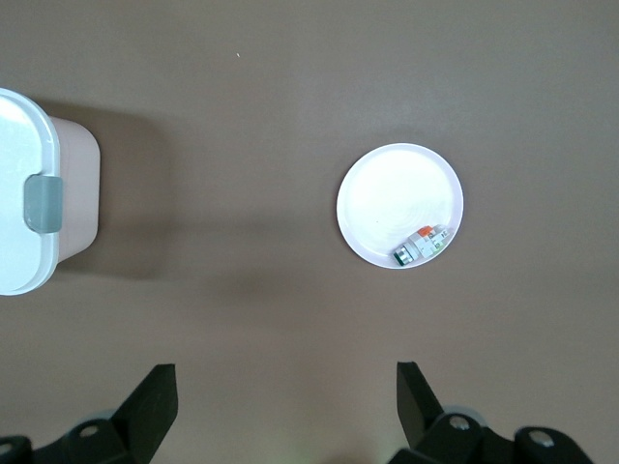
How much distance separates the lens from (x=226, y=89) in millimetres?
544

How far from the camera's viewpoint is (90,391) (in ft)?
2.100

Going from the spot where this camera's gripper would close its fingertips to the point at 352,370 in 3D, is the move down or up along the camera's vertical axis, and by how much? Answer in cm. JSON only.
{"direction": "down", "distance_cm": 16.9}

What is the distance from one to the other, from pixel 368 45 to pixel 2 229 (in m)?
0.518

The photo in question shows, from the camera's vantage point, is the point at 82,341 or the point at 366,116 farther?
the point at 82,341

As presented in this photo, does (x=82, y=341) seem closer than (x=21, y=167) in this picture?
No

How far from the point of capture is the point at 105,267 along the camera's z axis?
59.8 cm

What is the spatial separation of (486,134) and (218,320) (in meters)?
0.506

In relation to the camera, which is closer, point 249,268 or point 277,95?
point 277,95

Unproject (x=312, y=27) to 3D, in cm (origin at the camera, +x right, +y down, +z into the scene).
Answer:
(0.2, -29.1, 52.6)

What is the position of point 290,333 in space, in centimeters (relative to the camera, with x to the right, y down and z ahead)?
(-3.4, 16.5, 61.2)

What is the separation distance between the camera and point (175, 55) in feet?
1.761

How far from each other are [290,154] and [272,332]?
0.287 meters

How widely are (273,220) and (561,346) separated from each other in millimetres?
511

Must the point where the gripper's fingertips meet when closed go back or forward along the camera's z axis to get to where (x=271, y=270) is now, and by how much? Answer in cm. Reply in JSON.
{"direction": "forward", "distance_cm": 42.9}

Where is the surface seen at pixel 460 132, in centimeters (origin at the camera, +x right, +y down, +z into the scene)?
(22.0, -14.8, 54.8)

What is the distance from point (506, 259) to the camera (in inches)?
22.91

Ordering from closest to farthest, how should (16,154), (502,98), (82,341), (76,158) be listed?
(16,154)
(76,158)
(502,98)
(82,341)

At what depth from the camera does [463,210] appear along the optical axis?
0.570m

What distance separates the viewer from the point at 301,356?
0.619 meters

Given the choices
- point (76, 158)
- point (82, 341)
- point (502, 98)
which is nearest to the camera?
point (76, 158)

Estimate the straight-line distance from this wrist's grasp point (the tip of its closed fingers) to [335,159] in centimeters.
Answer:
43.3

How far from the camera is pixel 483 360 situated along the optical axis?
2.013ft

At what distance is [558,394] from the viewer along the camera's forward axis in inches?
24.51

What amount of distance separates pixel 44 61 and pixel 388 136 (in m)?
0.516

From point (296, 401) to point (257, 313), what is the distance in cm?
17.1

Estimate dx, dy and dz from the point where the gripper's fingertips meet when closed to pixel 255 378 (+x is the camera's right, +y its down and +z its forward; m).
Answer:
(-0.083, 0.185, 0.465)
